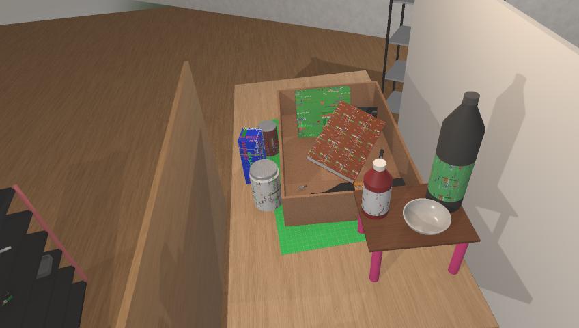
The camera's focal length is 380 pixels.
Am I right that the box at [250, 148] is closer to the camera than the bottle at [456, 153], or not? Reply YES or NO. NO.
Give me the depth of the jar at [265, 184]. 111.8 cm.
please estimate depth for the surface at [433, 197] 94.3 cm.
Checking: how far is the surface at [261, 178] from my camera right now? 110.6 cm.
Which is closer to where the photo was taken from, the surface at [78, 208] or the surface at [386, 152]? The surface at [386, 152].
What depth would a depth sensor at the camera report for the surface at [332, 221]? 114.6 cm.
